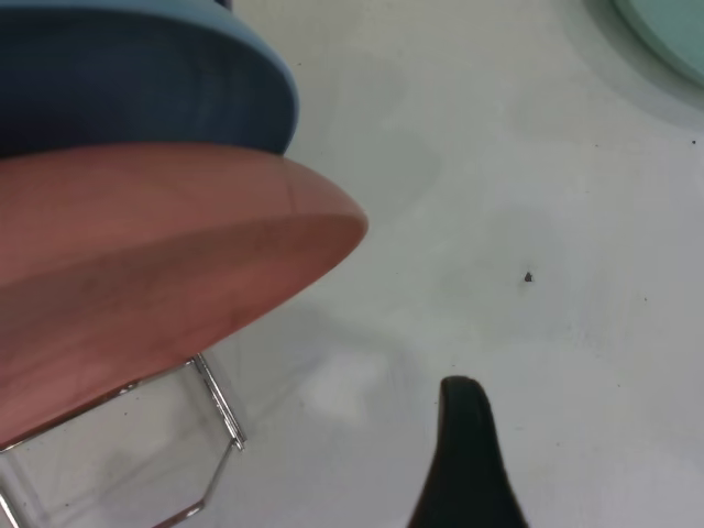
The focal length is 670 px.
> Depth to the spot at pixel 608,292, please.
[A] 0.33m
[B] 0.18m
[A]
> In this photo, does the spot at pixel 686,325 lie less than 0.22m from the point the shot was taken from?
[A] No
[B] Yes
[A]
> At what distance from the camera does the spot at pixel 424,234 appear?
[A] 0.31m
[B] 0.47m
[A]
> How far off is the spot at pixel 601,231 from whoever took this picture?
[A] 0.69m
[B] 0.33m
[B]
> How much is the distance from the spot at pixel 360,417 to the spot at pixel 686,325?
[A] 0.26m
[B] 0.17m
[B]
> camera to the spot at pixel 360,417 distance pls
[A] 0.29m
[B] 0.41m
[A]
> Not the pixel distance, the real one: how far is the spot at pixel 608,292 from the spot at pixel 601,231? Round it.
0.03m
